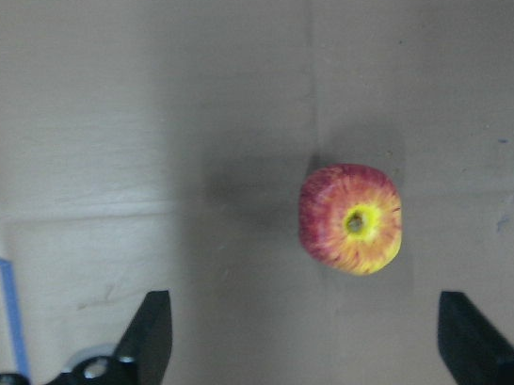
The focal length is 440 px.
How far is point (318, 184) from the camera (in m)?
0.245
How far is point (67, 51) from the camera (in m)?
0.284
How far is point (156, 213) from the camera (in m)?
0.302
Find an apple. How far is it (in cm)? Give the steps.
Position in the image: (349, 203)
Edge pixels: (350, 164), (350, 272)
Size in pixels = 272 - 164 = 108 px
Physical size ≈ 6.1 cm
Depth = focal length * physical size / size in pixels = 440 * 6.1 / 108 = 24.9 cm
